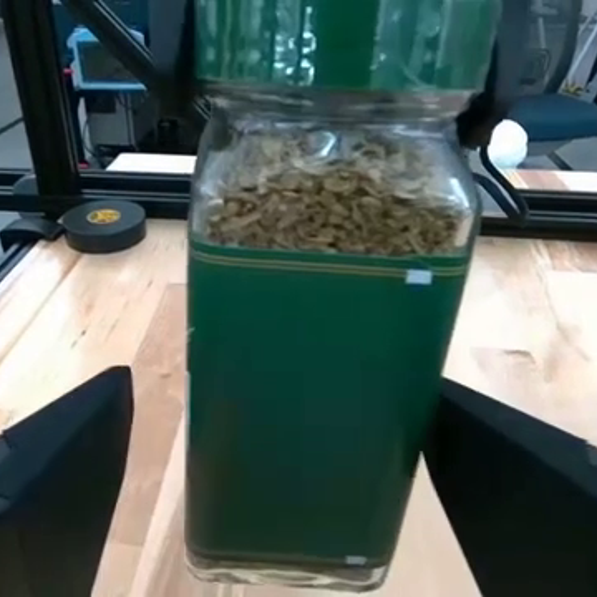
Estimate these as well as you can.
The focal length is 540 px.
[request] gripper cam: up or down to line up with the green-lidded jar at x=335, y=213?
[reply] up
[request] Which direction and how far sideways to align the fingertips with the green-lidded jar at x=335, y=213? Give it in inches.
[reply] right: 0.2 in
